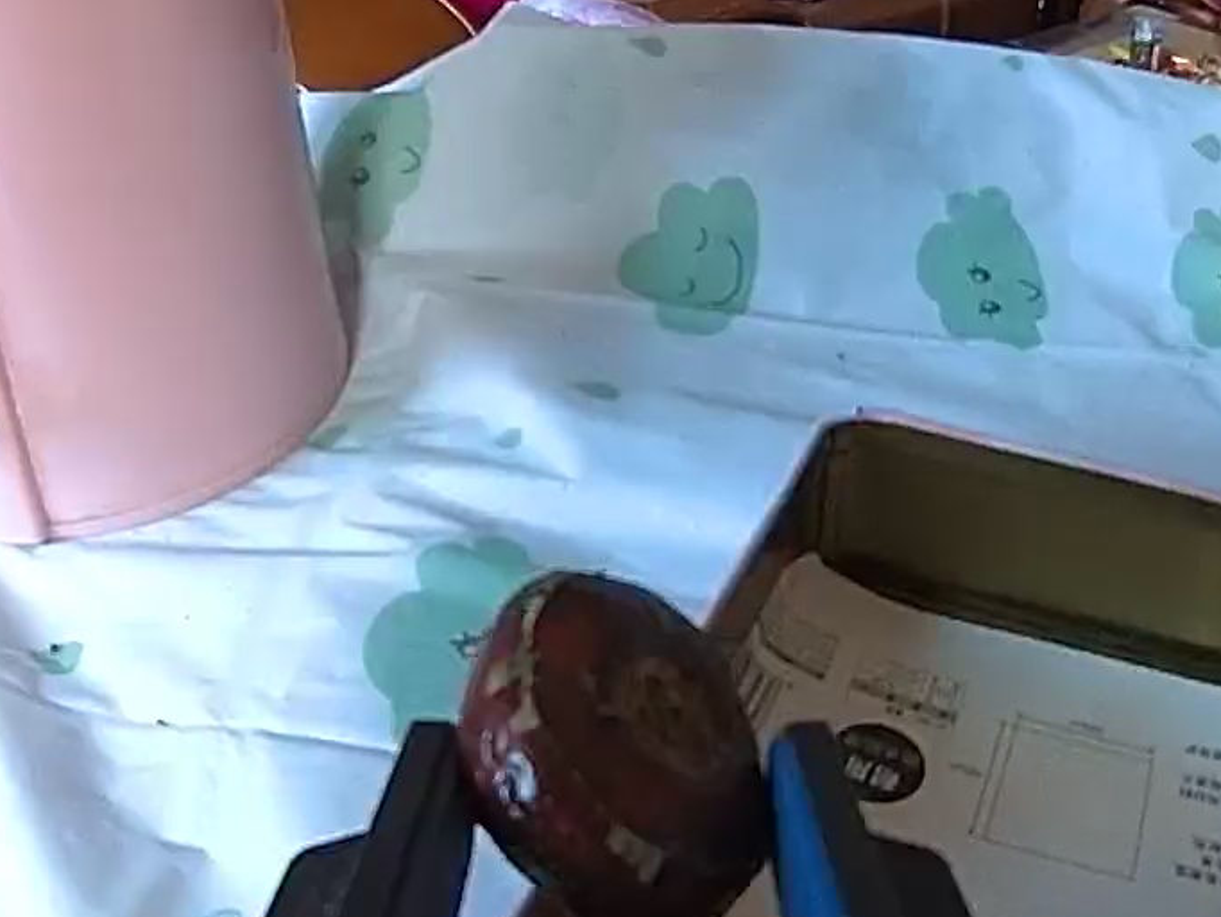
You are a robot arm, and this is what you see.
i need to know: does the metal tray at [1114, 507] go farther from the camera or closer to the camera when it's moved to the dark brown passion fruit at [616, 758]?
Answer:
Closer.
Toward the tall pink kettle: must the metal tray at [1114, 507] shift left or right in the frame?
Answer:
Left.
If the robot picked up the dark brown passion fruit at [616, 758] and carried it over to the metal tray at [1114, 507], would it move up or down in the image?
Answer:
Up.
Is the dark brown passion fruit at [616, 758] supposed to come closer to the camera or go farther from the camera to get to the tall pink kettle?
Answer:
Farther.
